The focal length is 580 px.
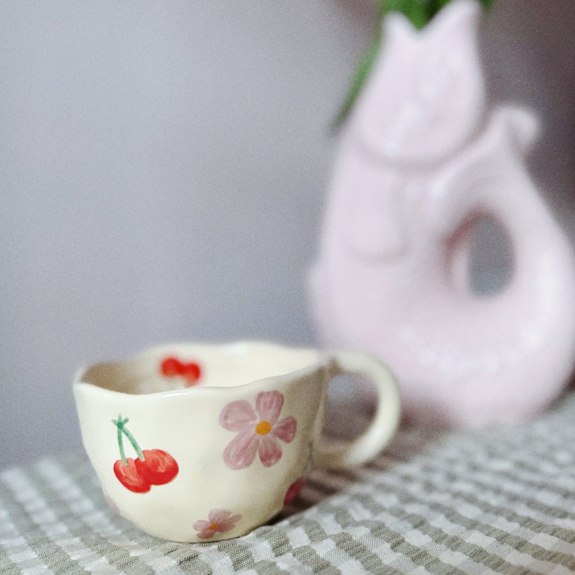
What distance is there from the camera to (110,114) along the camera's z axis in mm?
492

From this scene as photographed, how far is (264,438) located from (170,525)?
0.22ft

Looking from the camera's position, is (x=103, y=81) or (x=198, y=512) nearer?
(x=198, y=512)

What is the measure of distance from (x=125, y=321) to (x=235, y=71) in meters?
0.27

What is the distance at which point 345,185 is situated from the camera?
510 millimetres

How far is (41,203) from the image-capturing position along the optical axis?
46 cm

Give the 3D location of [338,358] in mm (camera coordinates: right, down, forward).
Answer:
(31, 44, 357)

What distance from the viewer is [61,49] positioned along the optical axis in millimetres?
460

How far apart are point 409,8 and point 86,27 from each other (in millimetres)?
293

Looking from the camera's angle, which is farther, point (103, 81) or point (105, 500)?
point (103, 81)

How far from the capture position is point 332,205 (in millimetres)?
522

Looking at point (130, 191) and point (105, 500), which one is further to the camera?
point (130, 191)

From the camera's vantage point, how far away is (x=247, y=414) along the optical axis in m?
0.29

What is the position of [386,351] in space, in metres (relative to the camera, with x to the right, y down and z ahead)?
(0.08, 0.05, 0.49)

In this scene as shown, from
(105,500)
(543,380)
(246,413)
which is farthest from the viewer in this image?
(543,380)

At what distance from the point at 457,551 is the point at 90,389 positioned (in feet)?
0.66

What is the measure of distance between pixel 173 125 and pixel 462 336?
32 cm

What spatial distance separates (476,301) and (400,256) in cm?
8

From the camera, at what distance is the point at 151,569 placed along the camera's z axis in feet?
0.91

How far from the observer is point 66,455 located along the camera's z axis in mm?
437

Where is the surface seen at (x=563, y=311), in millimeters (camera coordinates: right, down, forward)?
(221, 19, 461)

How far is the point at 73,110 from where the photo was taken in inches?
18.5

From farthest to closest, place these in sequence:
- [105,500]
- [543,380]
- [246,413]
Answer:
[543,380]
[105,500]
[246,413]
